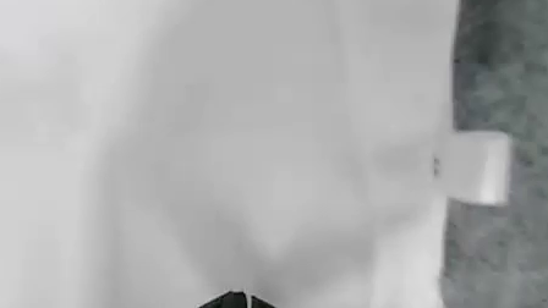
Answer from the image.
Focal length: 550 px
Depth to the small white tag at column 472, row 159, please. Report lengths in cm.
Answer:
approximately 13.1 centimeters
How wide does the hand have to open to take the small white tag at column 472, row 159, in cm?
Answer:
approximately 1.7 centimeters
